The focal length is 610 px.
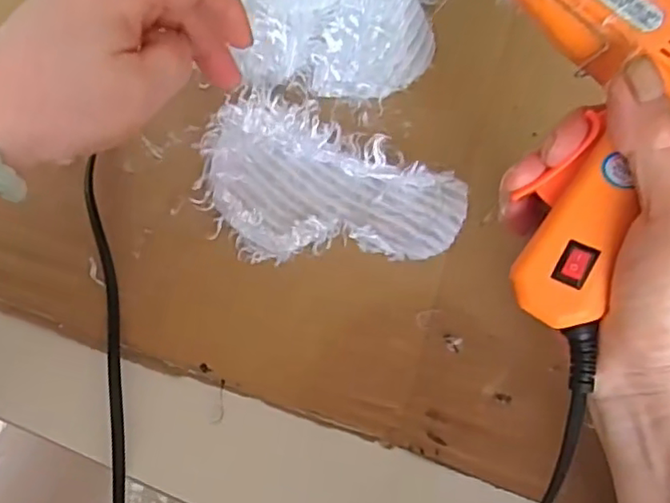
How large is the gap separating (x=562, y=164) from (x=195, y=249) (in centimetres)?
16.6

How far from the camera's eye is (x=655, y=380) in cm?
22.0

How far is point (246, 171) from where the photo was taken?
31.6 cm

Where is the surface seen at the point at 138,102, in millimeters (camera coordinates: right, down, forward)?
(-76, -57, 232)

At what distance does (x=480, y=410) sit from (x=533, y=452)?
27mm

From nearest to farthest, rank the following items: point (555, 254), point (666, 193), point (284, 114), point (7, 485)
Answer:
1. point (666, 193)
2. point (555, 254)
3. point (284, 114)
4. point (7, 485)

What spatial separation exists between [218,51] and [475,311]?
0.171 meters

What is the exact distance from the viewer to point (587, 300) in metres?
0.232

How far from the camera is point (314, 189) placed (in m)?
0.323

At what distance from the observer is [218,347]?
27.8 cm

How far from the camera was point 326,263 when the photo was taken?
0.993ft

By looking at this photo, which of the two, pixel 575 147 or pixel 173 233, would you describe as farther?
pixel 173 233

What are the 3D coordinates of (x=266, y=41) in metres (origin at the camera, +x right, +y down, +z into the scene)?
(-0.039, -0.116, 0.345)

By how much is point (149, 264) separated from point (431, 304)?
5.42 inches

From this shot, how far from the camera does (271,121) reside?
32.3 cm

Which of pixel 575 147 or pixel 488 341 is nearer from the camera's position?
pixel 575 147

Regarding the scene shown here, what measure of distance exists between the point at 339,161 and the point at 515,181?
106 mm

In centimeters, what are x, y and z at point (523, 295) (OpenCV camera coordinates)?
(6.9, 1.7, 23.8)

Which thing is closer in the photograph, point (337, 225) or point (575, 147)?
point (575, 147)

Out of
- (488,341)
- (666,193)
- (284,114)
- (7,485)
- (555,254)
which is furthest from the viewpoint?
(7,485)

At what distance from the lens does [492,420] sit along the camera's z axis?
10.82 inches

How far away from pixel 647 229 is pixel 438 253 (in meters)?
0.115

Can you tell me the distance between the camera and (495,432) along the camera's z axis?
27.2 centimetres
